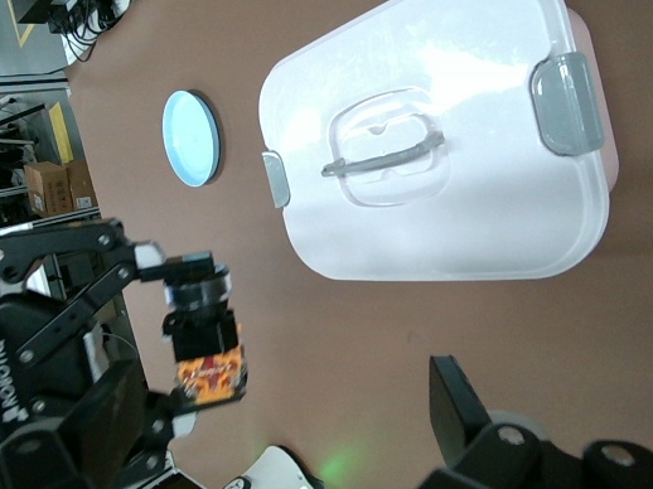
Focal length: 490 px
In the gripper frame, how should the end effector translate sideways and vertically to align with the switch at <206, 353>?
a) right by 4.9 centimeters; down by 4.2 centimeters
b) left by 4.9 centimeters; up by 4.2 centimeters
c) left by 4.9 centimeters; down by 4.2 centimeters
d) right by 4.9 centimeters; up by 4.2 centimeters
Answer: c
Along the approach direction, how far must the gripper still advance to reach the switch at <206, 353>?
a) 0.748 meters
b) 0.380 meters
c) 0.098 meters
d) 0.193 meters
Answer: c
